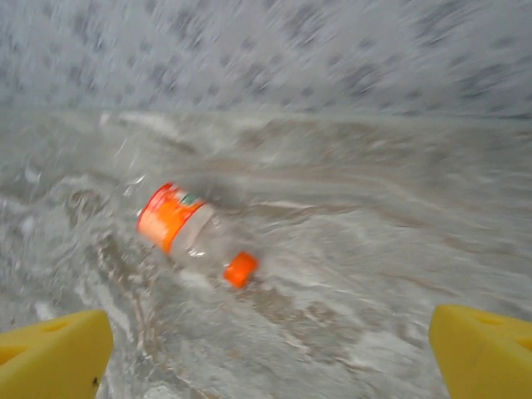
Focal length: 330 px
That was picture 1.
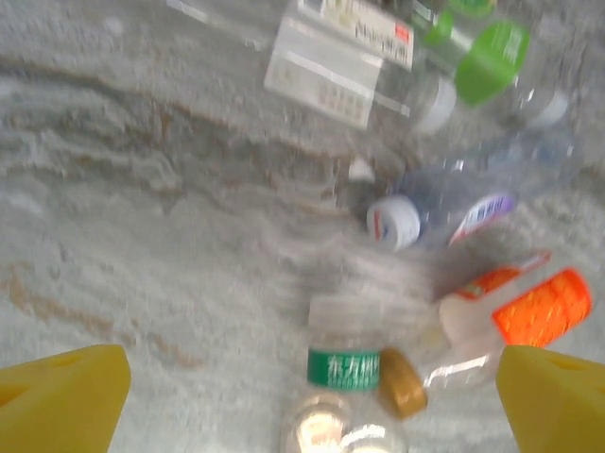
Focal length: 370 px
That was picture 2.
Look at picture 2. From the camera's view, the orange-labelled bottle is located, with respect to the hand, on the right.
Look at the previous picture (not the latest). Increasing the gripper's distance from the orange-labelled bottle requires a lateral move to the right.
